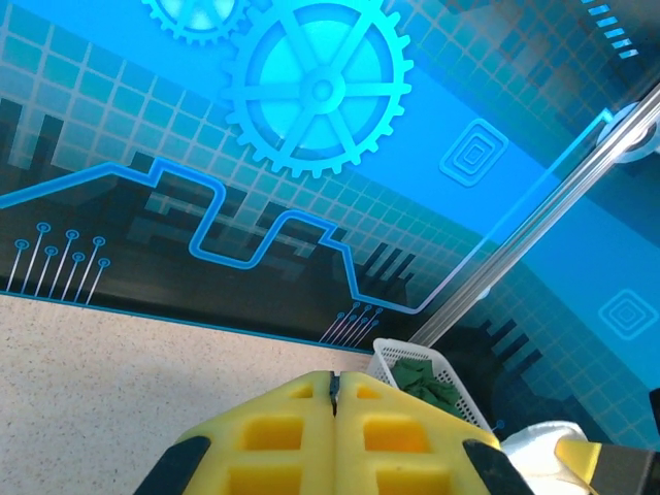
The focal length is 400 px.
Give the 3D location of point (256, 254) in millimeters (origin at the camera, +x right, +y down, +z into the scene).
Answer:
(-135, 13, 736)

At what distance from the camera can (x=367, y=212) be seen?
75.7cm

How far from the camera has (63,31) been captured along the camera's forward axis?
17.54 inches

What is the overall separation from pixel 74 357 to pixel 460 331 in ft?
2.696

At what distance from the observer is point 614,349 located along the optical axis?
735mm

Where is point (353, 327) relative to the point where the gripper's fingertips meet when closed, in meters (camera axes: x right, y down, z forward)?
(0.055, 0.160, 0.876)

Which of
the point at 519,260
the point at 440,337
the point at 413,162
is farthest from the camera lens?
the point at 440,337

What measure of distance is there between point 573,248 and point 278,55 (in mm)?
704

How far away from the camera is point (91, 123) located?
0.513 meters

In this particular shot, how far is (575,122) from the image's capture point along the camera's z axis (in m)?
0.768

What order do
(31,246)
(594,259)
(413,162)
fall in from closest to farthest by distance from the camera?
(31,246)
(413,162)
(594,259)

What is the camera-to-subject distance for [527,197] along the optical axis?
0.862 meters

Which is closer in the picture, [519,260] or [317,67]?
[317,67]

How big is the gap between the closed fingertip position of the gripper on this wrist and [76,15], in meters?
0.534

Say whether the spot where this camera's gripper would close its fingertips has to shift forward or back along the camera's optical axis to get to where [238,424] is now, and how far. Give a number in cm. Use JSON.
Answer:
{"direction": "back", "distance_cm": 2.6}

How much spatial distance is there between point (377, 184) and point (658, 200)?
524mm

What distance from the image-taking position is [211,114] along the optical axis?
0.555 m

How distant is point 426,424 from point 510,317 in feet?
3.084

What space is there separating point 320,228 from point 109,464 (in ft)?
1.551

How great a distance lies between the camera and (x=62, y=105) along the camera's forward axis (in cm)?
48.9

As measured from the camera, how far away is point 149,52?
48.4 cm

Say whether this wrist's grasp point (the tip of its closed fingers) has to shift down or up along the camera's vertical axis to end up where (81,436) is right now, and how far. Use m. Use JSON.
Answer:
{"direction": "down", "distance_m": 0.211}

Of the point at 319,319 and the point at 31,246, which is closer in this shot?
the point at 31,246

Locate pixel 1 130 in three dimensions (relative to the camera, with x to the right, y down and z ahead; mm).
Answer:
(-402, -143, 486)

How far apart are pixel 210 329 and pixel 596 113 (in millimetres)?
860

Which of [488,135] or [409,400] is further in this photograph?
[488,135]

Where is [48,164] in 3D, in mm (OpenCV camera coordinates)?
(-372, -109, 526)
